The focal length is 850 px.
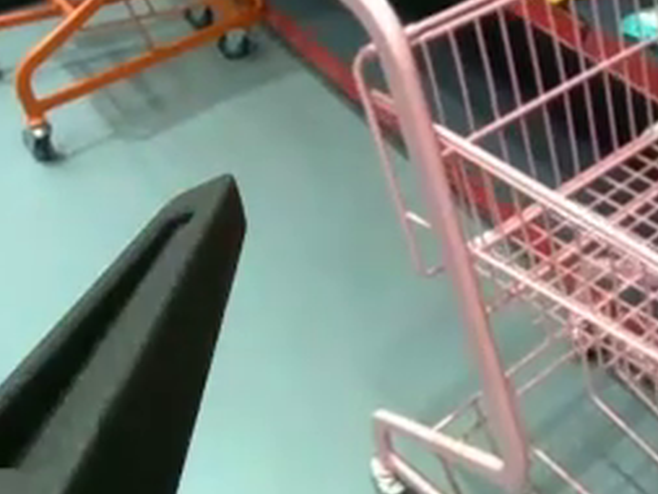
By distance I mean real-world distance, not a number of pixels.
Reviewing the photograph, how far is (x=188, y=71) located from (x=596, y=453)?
1.351 metres

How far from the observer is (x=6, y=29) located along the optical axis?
2.340 meters

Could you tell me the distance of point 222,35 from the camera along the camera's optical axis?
2003 millimetres

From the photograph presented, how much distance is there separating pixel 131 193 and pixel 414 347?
726 mm

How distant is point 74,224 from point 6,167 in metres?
0.279

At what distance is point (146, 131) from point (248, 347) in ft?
2.252

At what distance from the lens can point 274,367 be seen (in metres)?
1.397

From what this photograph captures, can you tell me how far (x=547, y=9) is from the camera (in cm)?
110.5

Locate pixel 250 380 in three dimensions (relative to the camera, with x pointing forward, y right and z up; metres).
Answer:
(1.390, -0.113, -0.211)

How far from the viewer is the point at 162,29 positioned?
218.2cm

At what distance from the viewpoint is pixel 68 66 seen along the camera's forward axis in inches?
84.08

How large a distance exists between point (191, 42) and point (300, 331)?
2.629 ft

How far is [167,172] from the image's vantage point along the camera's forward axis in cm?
181.4

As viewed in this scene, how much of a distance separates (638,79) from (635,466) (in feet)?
1.738

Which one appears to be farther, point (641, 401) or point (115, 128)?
point (115, 128)

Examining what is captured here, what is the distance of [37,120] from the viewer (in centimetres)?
194.2

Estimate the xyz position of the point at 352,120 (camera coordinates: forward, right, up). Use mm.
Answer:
(1813, 58, 266)

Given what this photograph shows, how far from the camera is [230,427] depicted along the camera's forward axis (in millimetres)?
1332

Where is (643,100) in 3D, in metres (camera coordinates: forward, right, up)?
(1.036, 0.406, 0.191)
